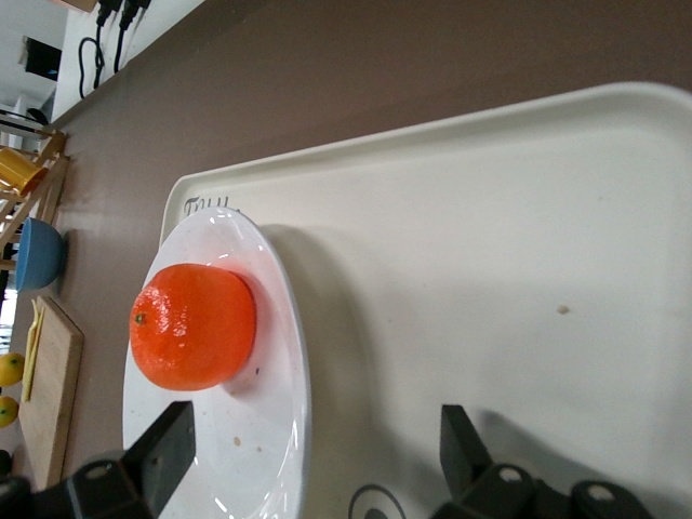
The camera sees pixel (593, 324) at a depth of 12.8 cm.
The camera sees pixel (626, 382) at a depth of 11.9 cm.
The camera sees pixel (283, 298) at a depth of 18.7 cm.
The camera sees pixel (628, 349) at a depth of 12.0 cm.
